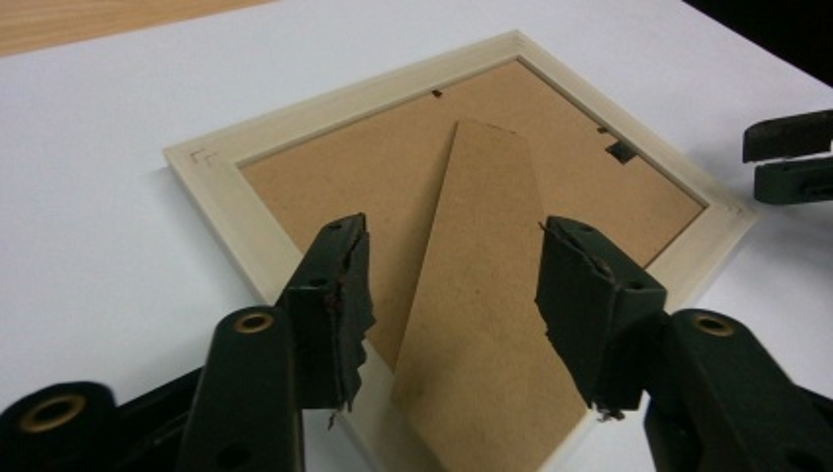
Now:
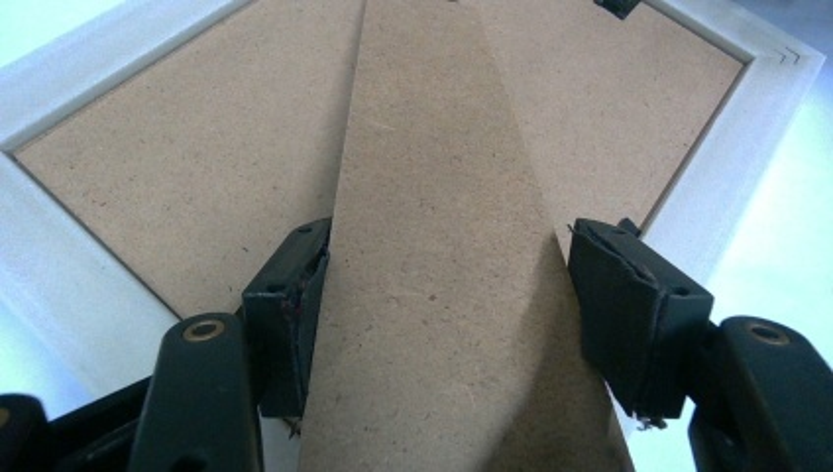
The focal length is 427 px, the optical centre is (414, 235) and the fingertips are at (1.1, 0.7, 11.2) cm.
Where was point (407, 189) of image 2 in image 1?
[470, 236]
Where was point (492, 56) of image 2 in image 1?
[533, 169]
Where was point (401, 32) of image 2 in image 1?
[477, 146]
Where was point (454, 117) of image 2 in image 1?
[503, 201]
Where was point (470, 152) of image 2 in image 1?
[511, 222]
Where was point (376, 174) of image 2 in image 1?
[453, 226]
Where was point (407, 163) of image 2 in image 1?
[472, 223]
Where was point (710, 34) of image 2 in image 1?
[682, 185]
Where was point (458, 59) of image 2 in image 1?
[511, 168]
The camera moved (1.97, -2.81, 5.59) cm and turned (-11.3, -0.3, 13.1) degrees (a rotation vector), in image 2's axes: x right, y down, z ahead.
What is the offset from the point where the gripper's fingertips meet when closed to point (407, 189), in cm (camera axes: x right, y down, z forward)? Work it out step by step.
Same point in image 1: (470, 236)
Lens distortion: small
With the camera's turn undone = (470, 236) rotated by (11.3, 0.3, -13.1) degrees = (463, 138)
Shift in x = 463 - 407 = 56 px
Pixels from centre = 463 - 414 = 49 px
Depth = (focal length · move right - pixels from centre · move ahead) / shift = (427 · 1.97 - 49 · 5.59) / 56 = (841.19 - 273.91) / 56 = 567.28 / 56 = 10.1 cm
Right of the camera = (x - centre x) · depth / focal length = (407 - 414) · 10.1 / 427 = -0.2 cm
Down from the camera = (y - centre y) · depth / focal length = (189 - 235) · 10.1 / 427 = -1.1 cm
From the fingertips = (right, down, depth) - fingertips = (-0.2, -1.1, 10.1) - (1.1, 0.7, 11.2) = (-1.3, -1.8, -1.1) cm
Between the fingers? no
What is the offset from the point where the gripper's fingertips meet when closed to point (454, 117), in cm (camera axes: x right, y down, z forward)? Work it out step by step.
Same point in image 1: (503, 201)
Lens distortion: small
With the camera's turn undone = (503, 201) rotated by (11.3, 0.3, -13.1) degrees = (489, 94)
Shift in x = 489 - 454 = 35 px
Pixels from centre = 489 - 414 = 75 px
Depth = (focal length · move right - pixels from centre · move ahead) / shift = (427 · 1.97 - 75 · 5.59) / 35 = (841.19 - 419.25) / 35 = 421.94 / 35 = 12.1 cm
Right of the camera = (x - centre x) · depth / focal length = (454 - 414) · 12.1 / 427 = 1.1 cm
Down from the camera = (y - centre y) · depth / focal length = (117 - 235) · 12.1 / 427 = -3.3 cm
From the fingertips = (right, down, depth) - fingertips = (1.1, -3.3, 12.1) - (1.1, 0.7, 11.2) = (0.0, -4.0, 0.9) cm
Between the fingers? no
